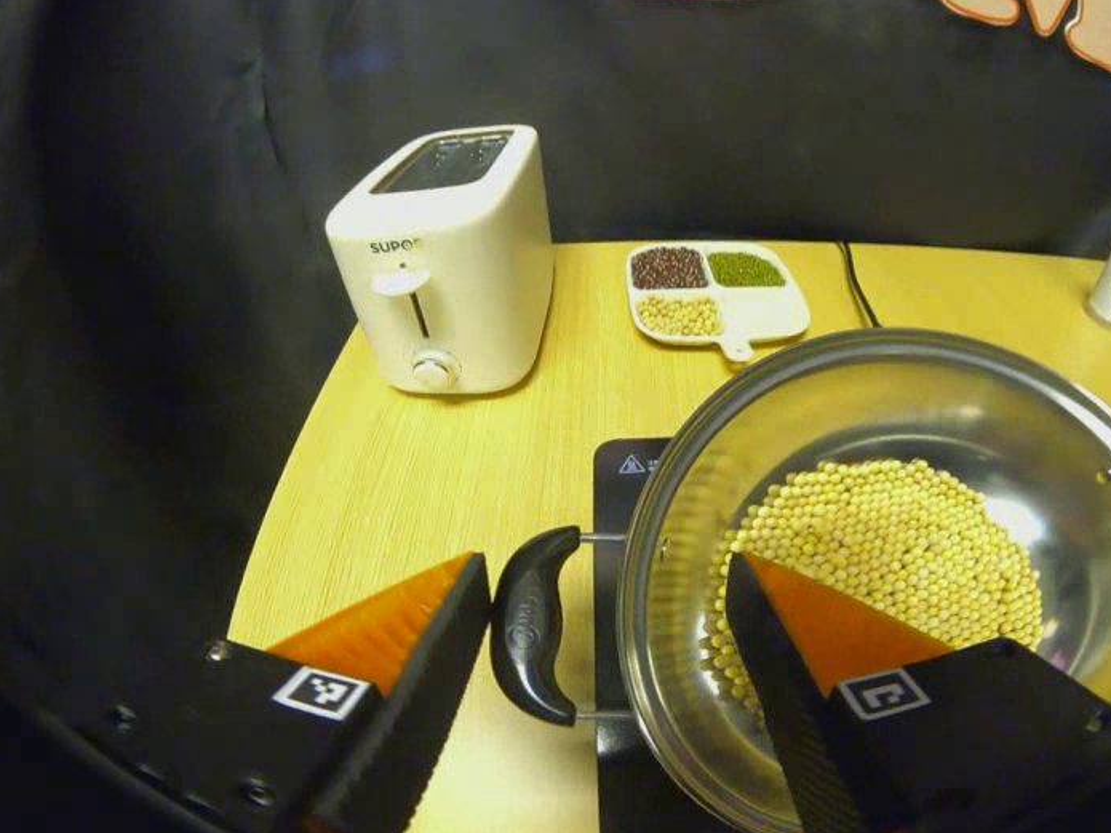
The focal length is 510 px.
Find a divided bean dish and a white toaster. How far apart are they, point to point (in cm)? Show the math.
Divided bean dish: pixel (715, 290), depth ≈ 43.1 cm
White toaster: pixel (445, 256), depth ≈ 28.4 cm
Difference across the image ≈ 18.7 cm
Depth difference = 43.1 - 28.4 = 14.7 cm
Total distance = √(difference across the image² + depth difference²) = √(18.7² + 14.7²) = 23.8 cm
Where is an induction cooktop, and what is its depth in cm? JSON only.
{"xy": [619, 475], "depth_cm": 26.1}
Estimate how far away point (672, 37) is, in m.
0.373
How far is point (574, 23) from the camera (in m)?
0.365
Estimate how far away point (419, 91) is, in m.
0.414
